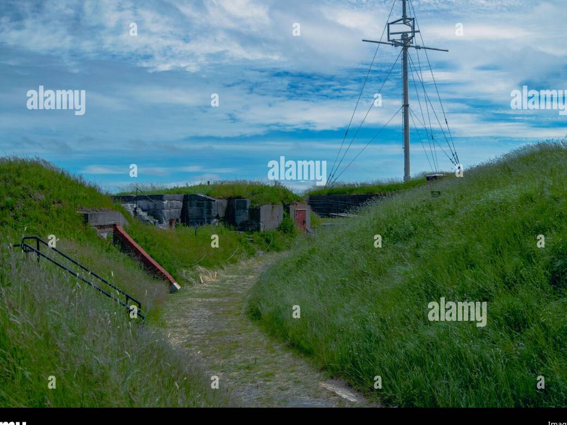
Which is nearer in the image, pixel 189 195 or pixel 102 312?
pixel 102 312

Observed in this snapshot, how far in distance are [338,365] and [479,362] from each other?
2112 millimetres

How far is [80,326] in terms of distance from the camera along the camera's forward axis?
543cm

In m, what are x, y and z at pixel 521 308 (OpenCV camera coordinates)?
(3.14, 1.26, 6.11)

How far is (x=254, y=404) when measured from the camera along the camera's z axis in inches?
235

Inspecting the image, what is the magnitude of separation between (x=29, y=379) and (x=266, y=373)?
139 inches

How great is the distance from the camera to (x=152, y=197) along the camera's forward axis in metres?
19.6

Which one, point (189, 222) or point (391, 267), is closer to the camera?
point (391, 267)

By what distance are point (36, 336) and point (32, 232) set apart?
8.03 meters

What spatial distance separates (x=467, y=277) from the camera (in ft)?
23.7

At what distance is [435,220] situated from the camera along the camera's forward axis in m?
10.3

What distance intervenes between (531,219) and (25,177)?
1354 cm

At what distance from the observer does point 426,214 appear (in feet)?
36.5

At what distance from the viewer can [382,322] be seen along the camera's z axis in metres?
7.32

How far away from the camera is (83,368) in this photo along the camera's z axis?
4.73m

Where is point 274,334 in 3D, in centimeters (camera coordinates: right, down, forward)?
(-17, 236, 912)

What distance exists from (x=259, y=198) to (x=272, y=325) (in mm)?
13387

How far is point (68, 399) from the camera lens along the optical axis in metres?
4.40

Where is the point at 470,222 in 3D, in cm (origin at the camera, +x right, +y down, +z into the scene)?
(373, 21, 916)

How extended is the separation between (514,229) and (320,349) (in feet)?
12.8
